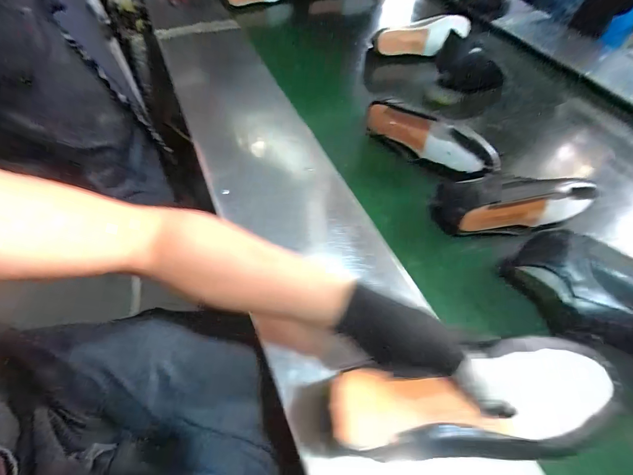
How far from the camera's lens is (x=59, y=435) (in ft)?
1.23

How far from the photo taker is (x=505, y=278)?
0.47 metres

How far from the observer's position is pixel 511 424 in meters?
0.23

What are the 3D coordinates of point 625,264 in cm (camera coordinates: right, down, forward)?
(41.2, 3.6, 41.7)

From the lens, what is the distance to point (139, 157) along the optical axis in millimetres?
754

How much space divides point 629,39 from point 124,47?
95.11 inches

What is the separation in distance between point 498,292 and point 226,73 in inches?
38.79

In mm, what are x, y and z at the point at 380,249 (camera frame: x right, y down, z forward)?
(96, 17, 470)

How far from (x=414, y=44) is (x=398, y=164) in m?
0.49

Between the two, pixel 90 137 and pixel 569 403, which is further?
pixel 90 137

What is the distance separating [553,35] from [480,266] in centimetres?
119.8

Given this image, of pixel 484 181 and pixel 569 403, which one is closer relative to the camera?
pixel 569 403

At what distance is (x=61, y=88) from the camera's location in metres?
0.58

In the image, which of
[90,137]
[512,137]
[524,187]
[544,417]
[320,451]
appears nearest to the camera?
[544,417]

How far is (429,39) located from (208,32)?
0.63 metres

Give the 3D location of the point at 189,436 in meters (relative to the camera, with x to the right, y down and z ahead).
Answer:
(-0.170, 0.266, 0.418)

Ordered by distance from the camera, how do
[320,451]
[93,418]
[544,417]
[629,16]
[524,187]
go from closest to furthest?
[544,417] → [320,451] → [93,418] → [524,187] → [629,16]

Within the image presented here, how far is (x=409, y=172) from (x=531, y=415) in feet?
1.53

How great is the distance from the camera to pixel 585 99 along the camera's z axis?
2.491 ft

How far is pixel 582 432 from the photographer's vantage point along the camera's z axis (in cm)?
23.3

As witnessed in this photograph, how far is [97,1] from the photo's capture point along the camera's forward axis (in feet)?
3.13

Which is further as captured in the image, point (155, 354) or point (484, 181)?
point (484, 181)

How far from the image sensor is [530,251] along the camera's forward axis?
18.25 inches
